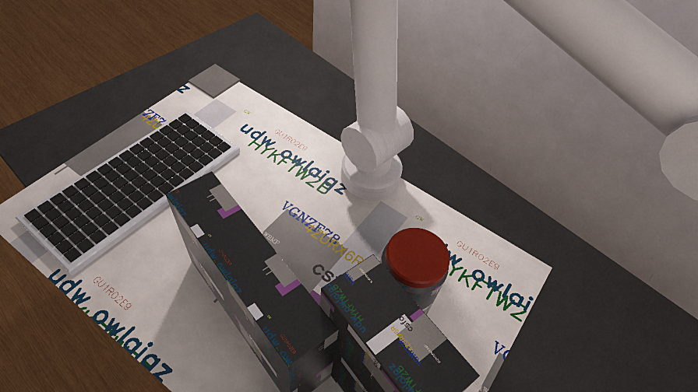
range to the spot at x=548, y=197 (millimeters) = 967
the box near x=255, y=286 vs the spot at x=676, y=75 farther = box near x=255, y=286
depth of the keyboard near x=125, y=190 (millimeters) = 696
